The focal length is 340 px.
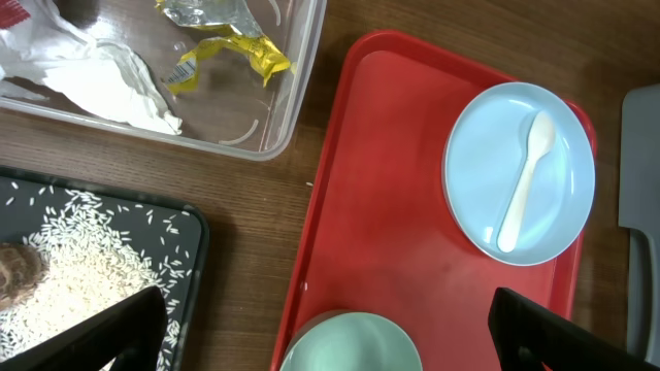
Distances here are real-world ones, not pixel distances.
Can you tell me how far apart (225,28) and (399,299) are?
0.280 metres

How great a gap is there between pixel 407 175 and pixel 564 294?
0.218 m

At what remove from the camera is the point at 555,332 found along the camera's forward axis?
0.069 m

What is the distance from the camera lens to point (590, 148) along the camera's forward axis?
1.172 ft

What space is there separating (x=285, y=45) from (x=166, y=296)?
235 mm

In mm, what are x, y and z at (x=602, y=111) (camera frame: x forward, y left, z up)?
(397, -327, 90)

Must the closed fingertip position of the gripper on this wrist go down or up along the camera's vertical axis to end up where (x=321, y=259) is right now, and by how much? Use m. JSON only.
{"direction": "down", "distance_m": 0.031}

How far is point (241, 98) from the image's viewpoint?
0.289 meters

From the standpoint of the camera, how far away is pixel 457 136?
13.18 inches

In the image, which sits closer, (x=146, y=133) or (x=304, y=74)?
(x=304, y=74)

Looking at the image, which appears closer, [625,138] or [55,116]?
[55,116]

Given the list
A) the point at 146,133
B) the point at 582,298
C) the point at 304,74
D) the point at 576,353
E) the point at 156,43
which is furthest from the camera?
the point at 582,298

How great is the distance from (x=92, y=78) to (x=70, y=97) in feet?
0.064

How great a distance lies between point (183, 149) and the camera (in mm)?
277

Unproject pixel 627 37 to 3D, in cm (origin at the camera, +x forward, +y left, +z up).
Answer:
(41.4, -37.1, 18.6)

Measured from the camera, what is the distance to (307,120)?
305mm

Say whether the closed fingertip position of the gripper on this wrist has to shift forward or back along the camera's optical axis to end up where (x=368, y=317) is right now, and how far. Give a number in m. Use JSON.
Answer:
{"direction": "forward", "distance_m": 0.179}

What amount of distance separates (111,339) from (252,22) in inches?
9.05

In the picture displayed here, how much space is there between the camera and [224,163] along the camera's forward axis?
0.285 metres

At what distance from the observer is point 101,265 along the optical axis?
0.251 m

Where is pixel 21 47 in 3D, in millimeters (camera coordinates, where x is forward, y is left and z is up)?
(241, 224, 101)

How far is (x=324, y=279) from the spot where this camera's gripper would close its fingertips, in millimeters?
210

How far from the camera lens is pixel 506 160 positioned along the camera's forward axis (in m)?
0.350

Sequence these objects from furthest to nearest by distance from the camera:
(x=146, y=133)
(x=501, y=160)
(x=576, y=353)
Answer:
1. (x=501, y=160)
2. (x=146, y=133)
3. (x=576, y=353)

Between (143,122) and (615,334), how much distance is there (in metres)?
0.536

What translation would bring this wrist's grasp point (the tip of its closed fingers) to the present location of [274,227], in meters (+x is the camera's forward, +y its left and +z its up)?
(0.198, 0.048, -0.002)

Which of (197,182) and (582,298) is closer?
(197,182)
